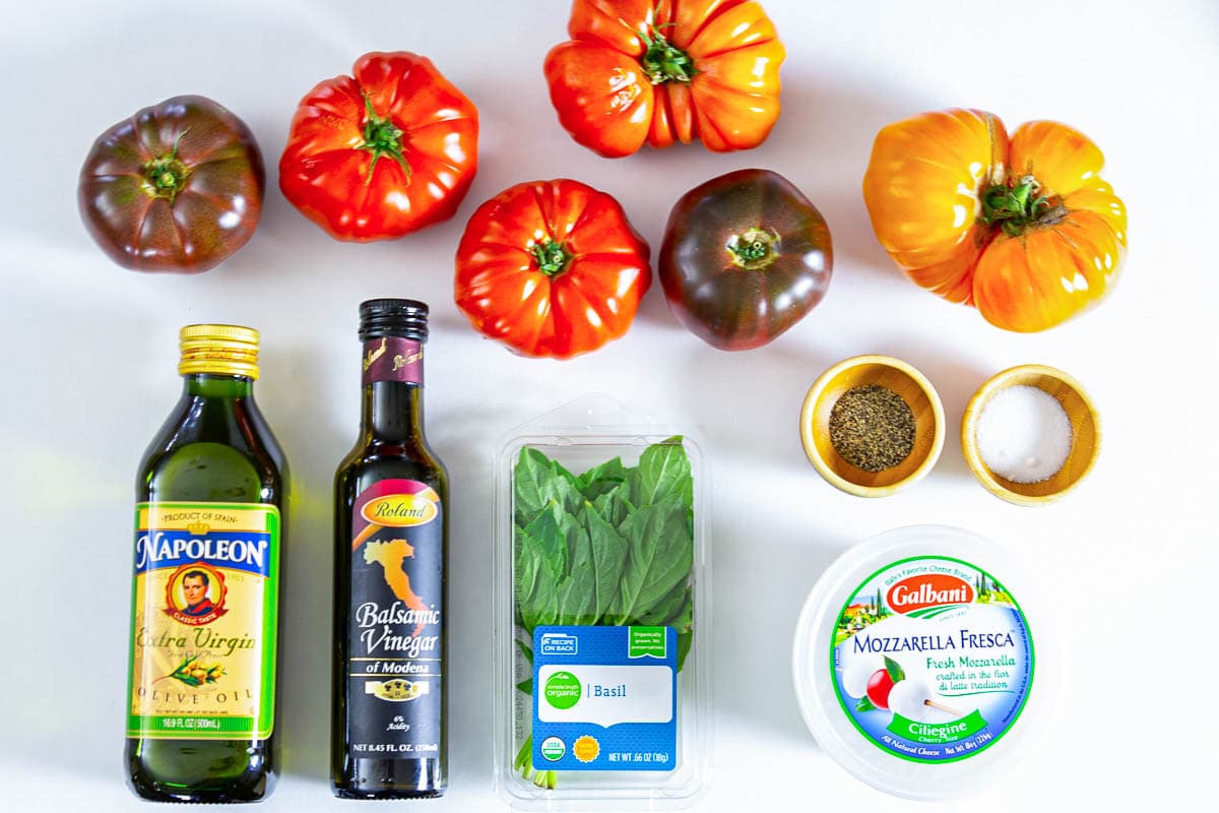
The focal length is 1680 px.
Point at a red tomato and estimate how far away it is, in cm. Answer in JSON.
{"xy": [382, 148], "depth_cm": 75.5}
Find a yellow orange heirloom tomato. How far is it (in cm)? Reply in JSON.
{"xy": [998, 214], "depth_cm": 75.1}
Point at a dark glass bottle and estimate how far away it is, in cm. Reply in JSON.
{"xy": [389, 576], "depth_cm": 74.0}
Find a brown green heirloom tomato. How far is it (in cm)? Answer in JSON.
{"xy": [172, 187], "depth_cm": 75.7}
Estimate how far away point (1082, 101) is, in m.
0.81
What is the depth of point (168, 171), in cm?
75.7
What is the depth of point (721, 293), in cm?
74.3
